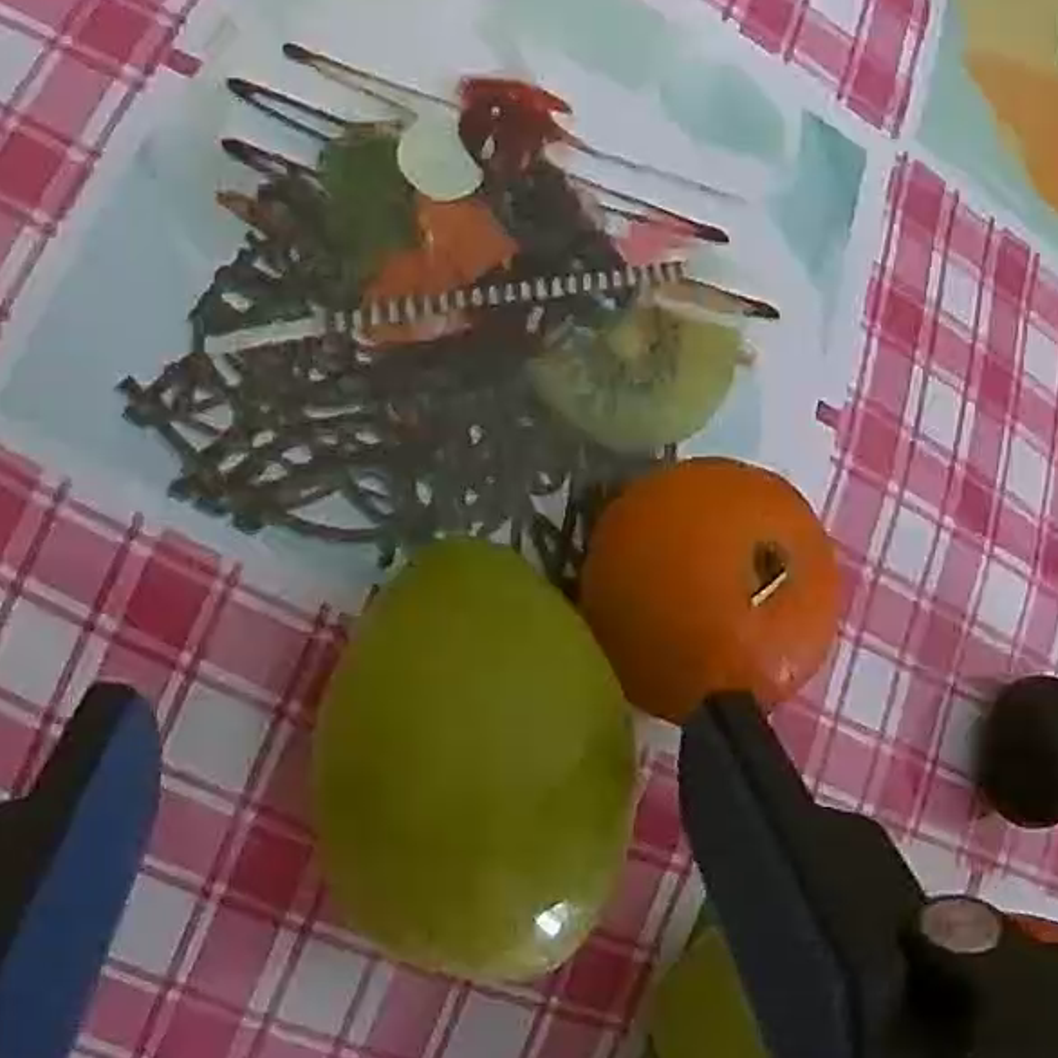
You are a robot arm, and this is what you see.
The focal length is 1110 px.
Q1. Would you mind estimating how wide the green fruit @ (475, 761) is in cm? Round it. Number only.
A1. 4

Q2. Estimate the distance from the camera to the green fruit @ (475, 761). I need it in cm. Round it. Number only.
A2. 11

Q3. From the camera, how far is the small orange @ (706, 580) in cm? Round it. Number only.
A3. 13

